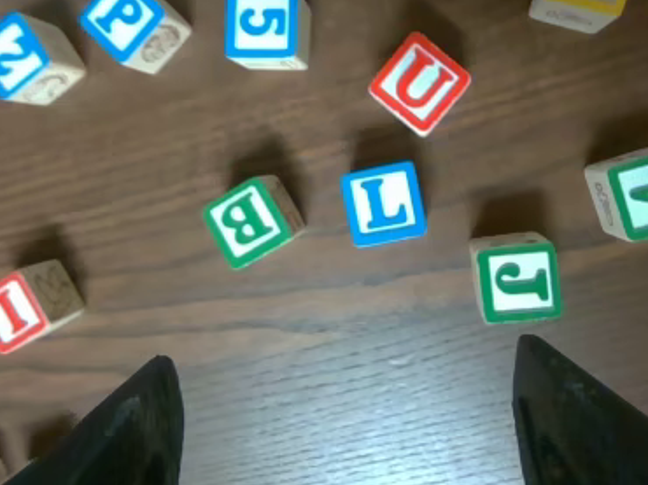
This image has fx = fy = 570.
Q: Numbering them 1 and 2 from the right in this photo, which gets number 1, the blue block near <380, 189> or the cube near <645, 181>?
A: the cube
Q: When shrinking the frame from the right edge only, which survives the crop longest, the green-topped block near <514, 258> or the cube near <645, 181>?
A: the green-topped block
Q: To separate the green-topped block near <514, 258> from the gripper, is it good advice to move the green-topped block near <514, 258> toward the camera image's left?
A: no
